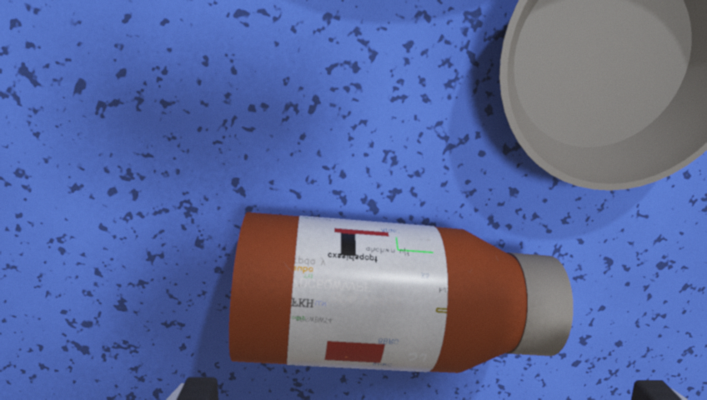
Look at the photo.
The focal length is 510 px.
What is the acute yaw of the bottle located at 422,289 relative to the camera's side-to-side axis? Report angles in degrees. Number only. 6
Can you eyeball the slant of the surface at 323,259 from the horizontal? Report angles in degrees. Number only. 50
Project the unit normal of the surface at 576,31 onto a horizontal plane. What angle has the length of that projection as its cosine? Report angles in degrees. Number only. 90
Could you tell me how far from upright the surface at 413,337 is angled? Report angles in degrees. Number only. 90
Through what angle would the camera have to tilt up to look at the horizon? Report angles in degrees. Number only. 71
